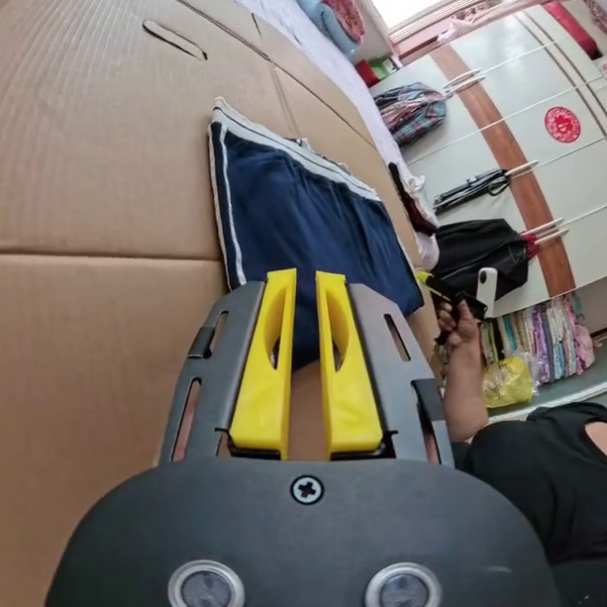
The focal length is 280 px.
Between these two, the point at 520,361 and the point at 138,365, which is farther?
the point at 520,361

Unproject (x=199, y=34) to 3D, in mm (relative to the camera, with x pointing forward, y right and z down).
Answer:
(347, -201, -507)

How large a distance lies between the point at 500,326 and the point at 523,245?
881mm

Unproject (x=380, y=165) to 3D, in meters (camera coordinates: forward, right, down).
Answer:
(1.121, 0.351, -0.611)

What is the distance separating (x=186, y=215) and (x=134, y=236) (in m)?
0.067

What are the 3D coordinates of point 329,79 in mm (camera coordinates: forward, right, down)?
(963, 116, -970)

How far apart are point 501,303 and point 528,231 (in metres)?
0.750

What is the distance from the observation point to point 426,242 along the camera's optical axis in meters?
1.469

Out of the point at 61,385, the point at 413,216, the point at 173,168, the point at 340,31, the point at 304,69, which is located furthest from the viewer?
the point at 340,31

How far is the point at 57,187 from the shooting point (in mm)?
158

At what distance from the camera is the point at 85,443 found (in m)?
0.142

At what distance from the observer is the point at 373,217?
69.4 centimetres

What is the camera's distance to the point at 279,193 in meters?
0.351

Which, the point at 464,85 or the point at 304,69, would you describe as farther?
the point at 464,85

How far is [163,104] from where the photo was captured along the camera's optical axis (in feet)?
0.857

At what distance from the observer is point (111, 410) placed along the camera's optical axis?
0.165m

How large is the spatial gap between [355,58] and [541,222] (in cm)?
281.6

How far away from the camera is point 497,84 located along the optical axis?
189.8cm

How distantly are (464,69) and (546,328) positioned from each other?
2896mm

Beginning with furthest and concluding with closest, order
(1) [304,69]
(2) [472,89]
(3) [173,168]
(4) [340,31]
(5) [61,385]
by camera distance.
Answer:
1. (2) [472,89]
2. (4) [340,31]
3. (1) [304,69]
4. (3) [173,168]
5. (5) [61,385]

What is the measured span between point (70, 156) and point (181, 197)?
0.396 feet

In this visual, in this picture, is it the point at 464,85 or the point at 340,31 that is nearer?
the point at 340,31

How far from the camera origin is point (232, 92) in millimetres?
385
